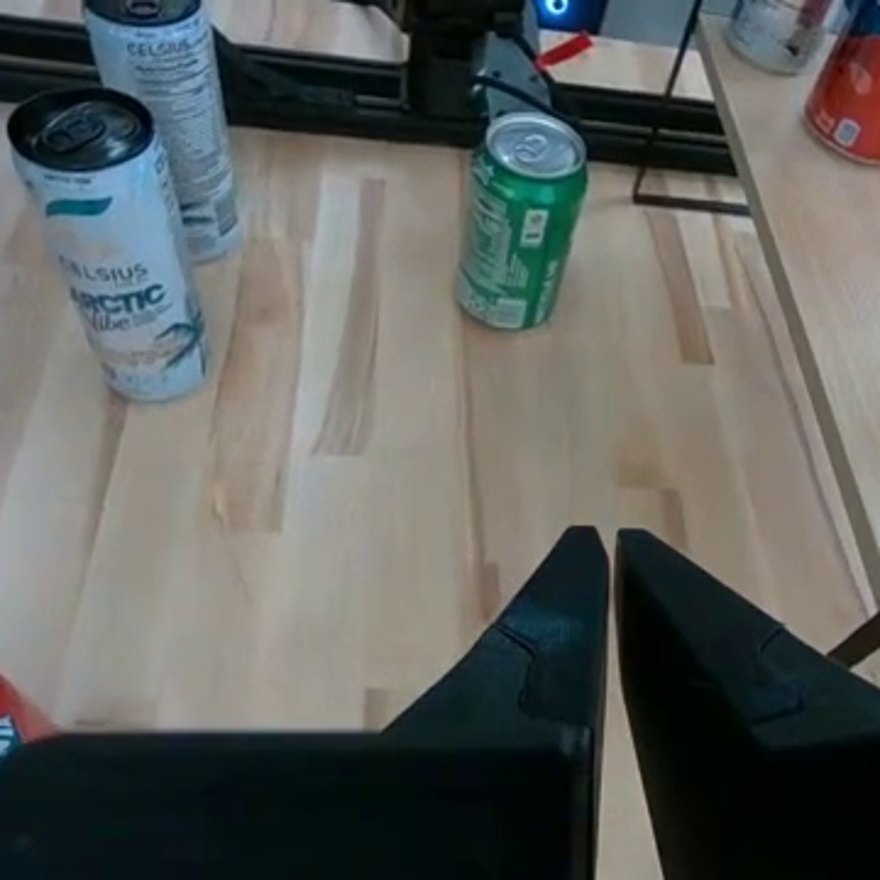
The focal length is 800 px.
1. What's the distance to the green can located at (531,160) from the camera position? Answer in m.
0.419 m.
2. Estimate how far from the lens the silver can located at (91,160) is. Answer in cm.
31.4 cm.
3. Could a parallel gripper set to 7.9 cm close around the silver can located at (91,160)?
Yes.
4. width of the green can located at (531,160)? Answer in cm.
6.0 cm.
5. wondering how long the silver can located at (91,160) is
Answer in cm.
15.6 cm.
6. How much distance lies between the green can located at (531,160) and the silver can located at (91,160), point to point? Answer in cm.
20.5 cm.
